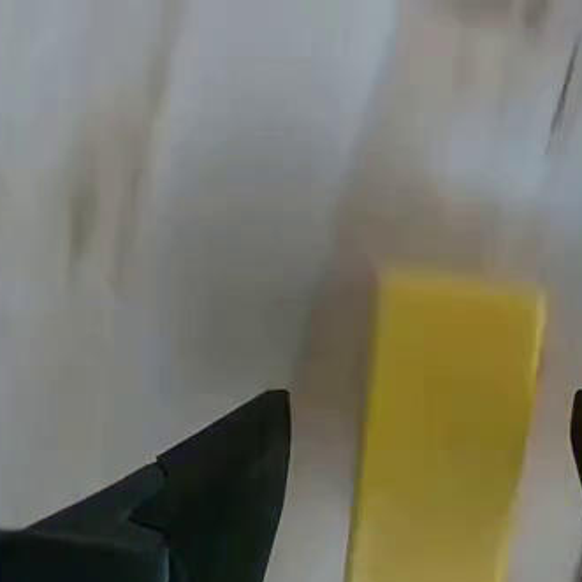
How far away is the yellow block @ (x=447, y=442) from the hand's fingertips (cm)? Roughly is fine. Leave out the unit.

1

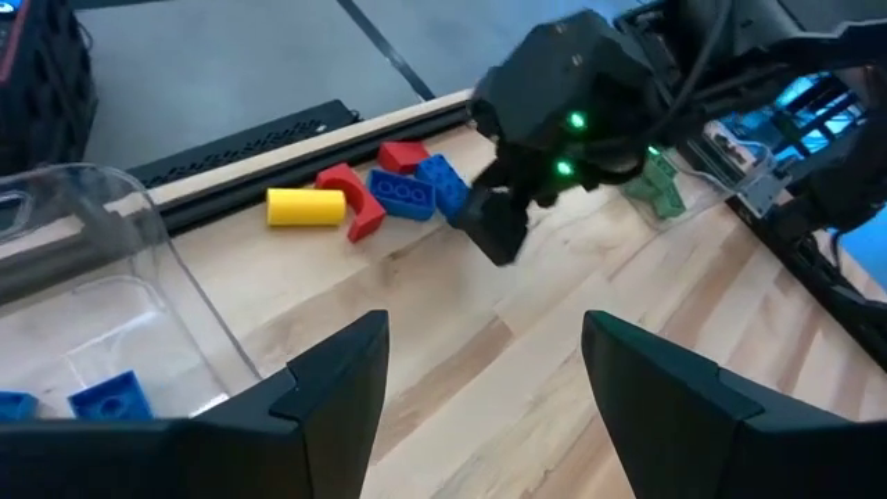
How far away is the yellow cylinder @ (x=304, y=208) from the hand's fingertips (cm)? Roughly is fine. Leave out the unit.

29

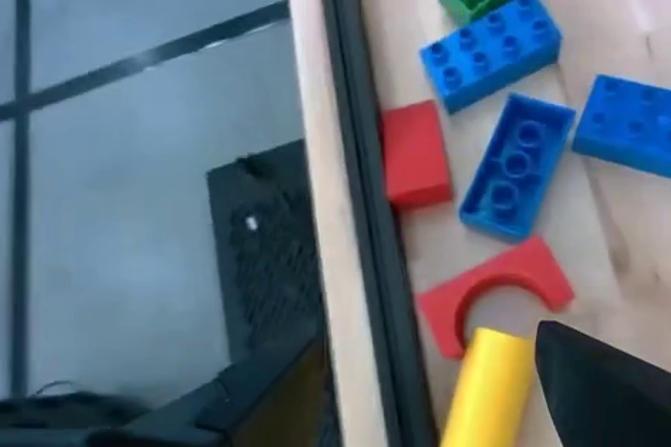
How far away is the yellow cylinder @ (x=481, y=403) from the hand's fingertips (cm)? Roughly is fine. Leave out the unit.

9

